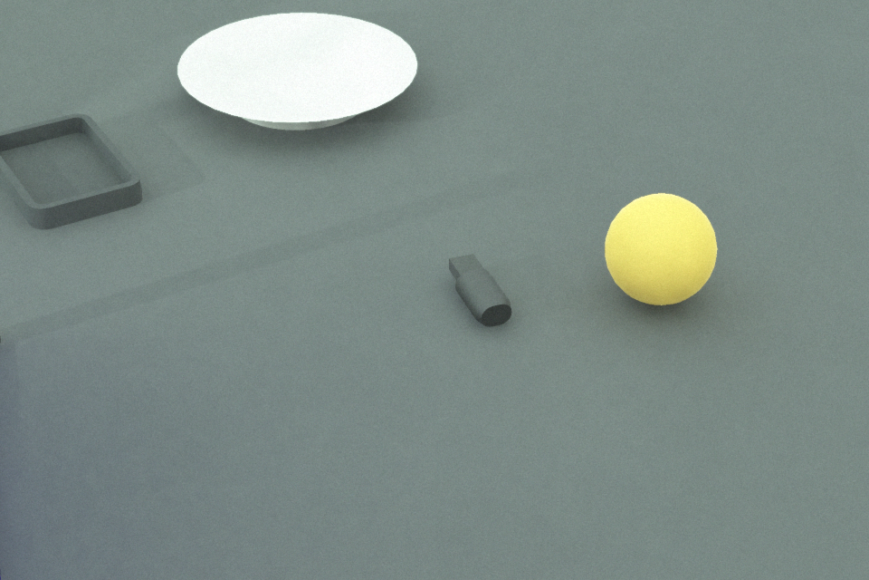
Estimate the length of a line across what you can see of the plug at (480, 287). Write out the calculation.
Actual size ≈ 1.9 cm
Edges: (462, 300), (494, 279)
Apparent size = √((494 - 462)² + (300 - 279)²) = 38 px
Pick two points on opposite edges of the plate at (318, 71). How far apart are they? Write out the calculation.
Actual size ≈ 13.9 cm
Edges: (178, 71), (415, 71)
Apparent size = 415 - 178 = 237 px
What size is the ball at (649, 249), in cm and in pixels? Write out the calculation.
Actual size ≈ 5.3 cm
Edges: (605, 249), (716, 249)
Apparent size = 716 - 605 = 111 px
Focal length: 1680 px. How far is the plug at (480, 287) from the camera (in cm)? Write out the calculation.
Distance = focal length × actual size / apparent size = 1680 × 1.9 / 38 = 84.0 cm
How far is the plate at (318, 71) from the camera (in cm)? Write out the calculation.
Distance = focal length × actual size / apparent size = 1680 × 13.9 / 237 = 98.5 cm
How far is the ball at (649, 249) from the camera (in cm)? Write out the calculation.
Distance = focal length × actual size / apparent size = 1680 × 5.3 / 111 = 80.2 cm
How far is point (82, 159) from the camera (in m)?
0.94
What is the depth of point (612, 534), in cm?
69.7
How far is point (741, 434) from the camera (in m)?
0.75
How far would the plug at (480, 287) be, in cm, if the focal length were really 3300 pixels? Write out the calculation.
Distance = focal length × actual size / apparent size = 3300 × 1.9 / 38 = 165.0 cm
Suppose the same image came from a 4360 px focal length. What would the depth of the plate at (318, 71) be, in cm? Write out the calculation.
Distance = focal length × actual size / apparent size = 4360 × 13.9 / 237 = 255.7 cm
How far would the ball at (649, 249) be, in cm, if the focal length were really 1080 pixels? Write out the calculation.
Distance = focal length × actual size / apparent size = 1080 × 5.3 / 111 = 51.6 cm
